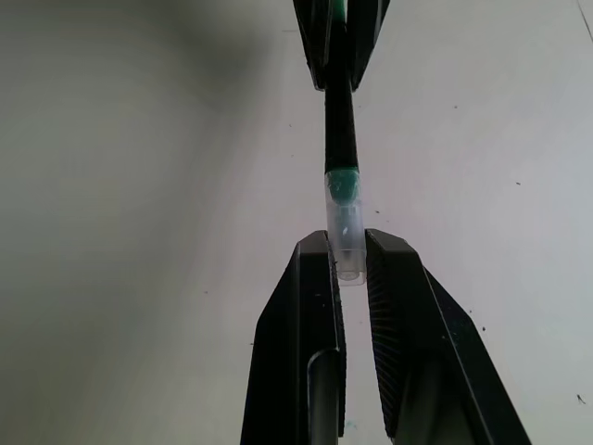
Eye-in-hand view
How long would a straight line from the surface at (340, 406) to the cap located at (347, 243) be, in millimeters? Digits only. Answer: 41
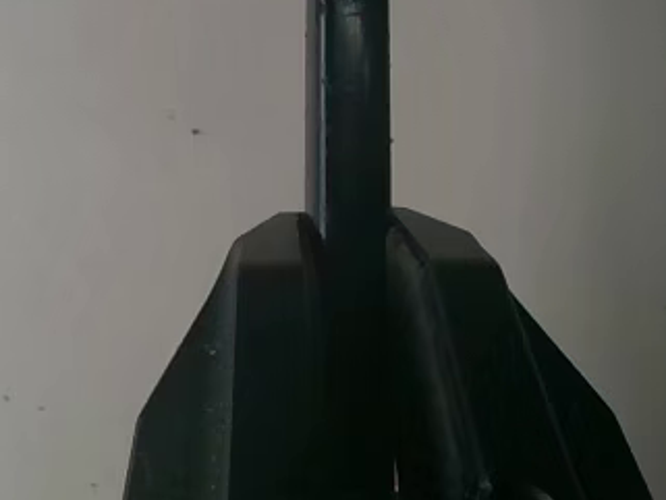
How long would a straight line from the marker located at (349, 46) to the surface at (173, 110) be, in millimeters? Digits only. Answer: 54
